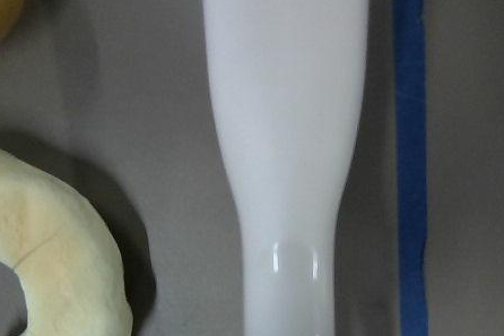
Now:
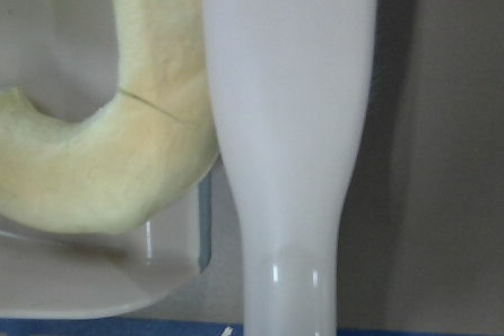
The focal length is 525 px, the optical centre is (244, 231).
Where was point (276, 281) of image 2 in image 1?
moved
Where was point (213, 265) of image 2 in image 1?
out of view
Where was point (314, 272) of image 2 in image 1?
moved
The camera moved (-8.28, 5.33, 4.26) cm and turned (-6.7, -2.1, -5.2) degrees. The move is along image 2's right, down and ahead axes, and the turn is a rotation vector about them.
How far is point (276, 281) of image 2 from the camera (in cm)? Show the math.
In image 1: it moved, so can't triangulate
Depth ≈ 12.6 cm
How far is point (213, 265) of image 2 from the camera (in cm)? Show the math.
In image 1: out of view, so can't triangulate
Depth ≈ 18.6 cm
